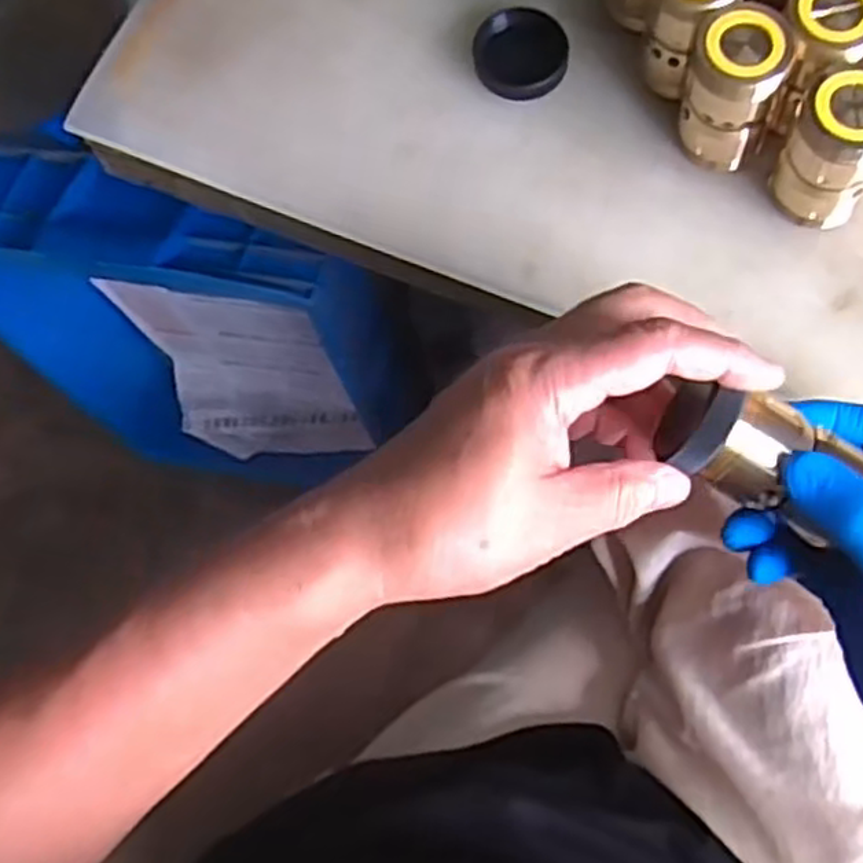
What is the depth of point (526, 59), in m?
0.426
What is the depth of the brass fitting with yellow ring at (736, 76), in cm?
39.3
